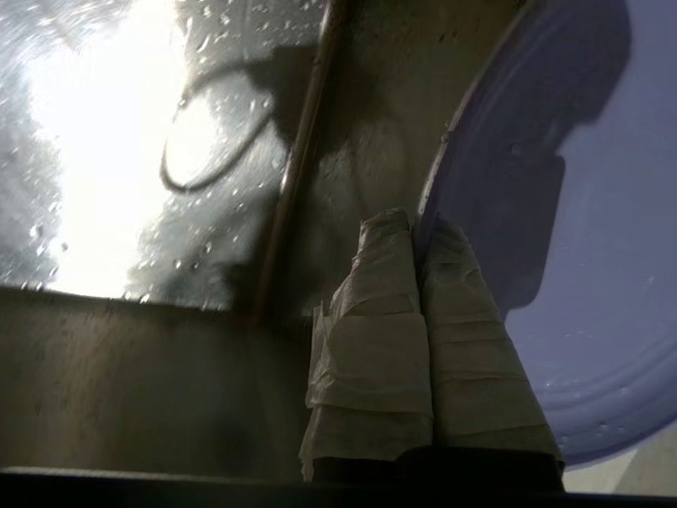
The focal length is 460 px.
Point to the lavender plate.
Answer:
(656,232)

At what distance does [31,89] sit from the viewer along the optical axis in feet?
0.981

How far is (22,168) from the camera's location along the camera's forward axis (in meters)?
0.314

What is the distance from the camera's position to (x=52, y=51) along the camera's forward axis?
29.4 centimetres

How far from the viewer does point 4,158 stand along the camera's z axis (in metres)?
0.309

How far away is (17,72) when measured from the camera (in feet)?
0.962
